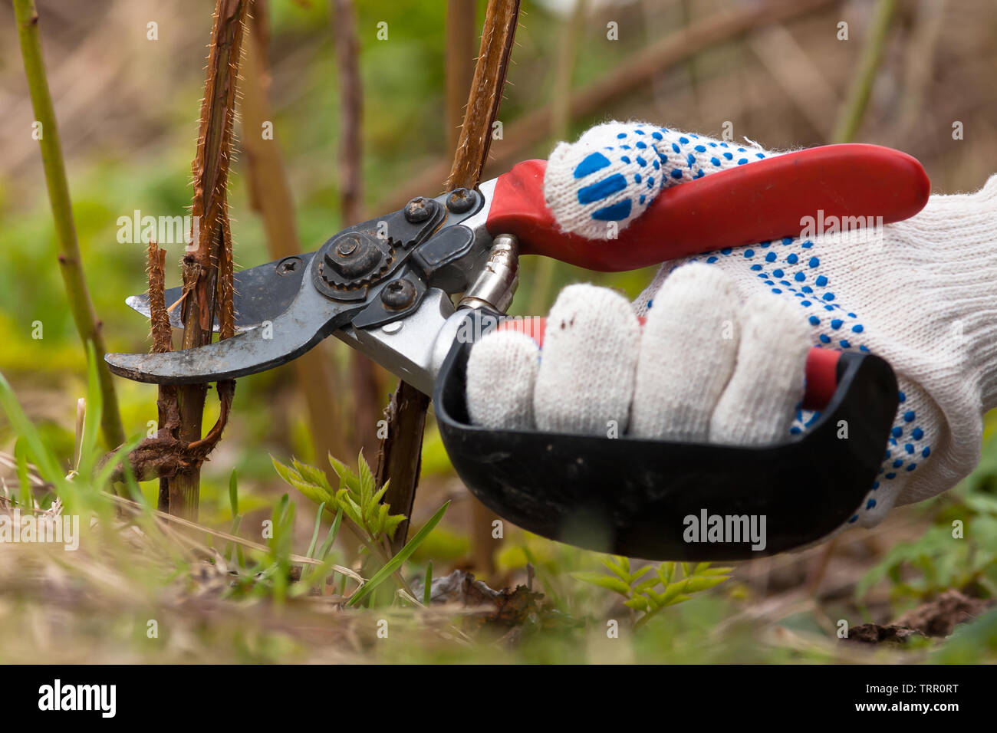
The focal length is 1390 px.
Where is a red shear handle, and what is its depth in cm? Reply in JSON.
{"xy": [722, 206], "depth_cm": 36.9}
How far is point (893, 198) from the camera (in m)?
0.356
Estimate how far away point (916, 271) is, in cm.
36.7
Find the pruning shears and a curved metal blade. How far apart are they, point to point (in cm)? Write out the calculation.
Pruning shears: at (465, 294), depth: about 38.6 cm
Curved metal blade: at (243, 346), depth: about 37.8 cm
Difference in the image plane: about 6.2 cm
Depth difference = 38.6 - 37.8 = 0.8 cm
Total distance = sqrt(difference in the image plane^2 + depth difference^2) = sqrt(6.2^2 + 0.8^2) = 6.3 cm
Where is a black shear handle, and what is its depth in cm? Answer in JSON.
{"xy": [676, 476], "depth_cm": 32.1}
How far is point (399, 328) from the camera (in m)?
0.376
